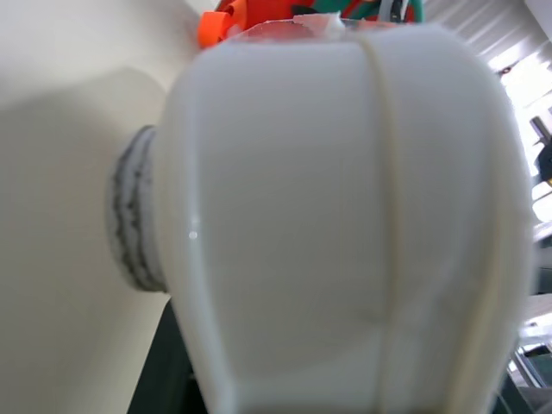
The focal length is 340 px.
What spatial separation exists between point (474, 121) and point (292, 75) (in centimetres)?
3.2

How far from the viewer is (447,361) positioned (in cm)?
6.2

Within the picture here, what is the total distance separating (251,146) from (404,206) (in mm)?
27

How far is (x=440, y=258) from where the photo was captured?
5.7 cm

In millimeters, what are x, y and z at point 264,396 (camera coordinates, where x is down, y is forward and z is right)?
(36, 64, -2)

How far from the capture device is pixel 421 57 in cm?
6.0

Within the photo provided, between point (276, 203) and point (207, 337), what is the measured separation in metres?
0.027

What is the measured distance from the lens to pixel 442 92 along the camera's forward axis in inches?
2.25

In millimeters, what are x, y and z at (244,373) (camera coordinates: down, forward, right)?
(30, 63, -6)

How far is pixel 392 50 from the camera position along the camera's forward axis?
0.060 m

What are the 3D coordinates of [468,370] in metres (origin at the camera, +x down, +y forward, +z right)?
(0.030, 0.063, 0.036)

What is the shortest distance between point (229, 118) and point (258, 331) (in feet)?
0.123

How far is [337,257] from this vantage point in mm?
57

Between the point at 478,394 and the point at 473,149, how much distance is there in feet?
0.151

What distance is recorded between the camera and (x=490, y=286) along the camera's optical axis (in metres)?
0.059

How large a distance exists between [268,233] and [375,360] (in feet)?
0.101

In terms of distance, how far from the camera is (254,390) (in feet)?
0.210

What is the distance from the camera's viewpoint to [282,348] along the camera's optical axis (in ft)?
0.199
